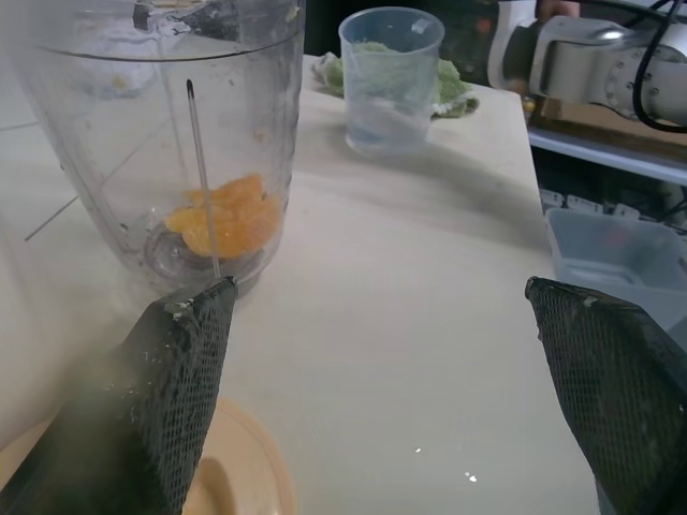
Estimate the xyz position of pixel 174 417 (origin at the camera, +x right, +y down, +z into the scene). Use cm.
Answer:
(-2.5, 2.4, 6.4)

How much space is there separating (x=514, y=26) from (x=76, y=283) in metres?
0.39

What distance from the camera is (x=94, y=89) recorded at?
15.0 cm

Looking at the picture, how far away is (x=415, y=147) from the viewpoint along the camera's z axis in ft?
1.43

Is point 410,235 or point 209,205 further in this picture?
point 410,235

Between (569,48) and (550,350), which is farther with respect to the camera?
(569,48)

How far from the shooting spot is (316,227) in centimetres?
33.2

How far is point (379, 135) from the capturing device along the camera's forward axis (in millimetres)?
414

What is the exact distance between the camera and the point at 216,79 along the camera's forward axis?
0.526 feet

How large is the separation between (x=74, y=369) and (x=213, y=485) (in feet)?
0.36

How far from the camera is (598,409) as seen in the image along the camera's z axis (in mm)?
71

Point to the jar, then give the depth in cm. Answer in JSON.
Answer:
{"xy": [161, 129], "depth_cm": 16.5}

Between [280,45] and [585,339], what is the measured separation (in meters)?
0.15

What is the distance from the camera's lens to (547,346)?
9.0 cm

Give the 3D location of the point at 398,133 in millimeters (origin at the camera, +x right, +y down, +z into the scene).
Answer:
(58, -124, 414)

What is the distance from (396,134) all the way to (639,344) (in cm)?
37.7

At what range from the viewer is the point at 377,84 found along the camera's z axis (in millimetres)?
377

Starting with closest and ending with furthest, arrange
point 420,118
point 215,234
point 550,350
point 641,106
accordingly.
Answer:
1. point 550,350
2. point 215,234
3. point 641,106
4. point 420,118
